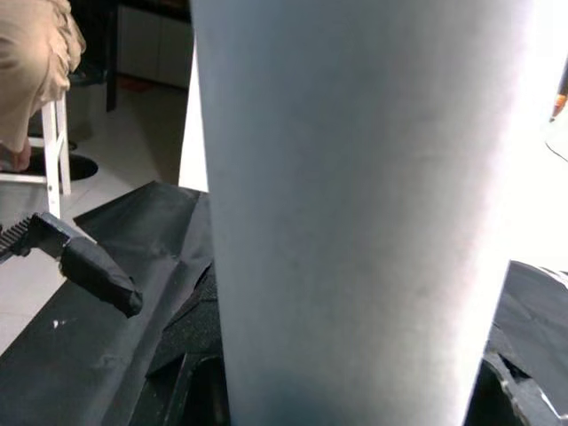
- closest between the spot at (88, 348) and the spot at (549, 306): the spot at (88, 348)
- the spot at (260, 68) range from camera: 4 centimetres
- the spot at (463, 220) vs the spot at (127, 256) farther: the spot at (127, 256)
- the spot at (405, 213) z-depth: 4 centimetres
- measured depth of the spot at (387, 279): 5 centimetres
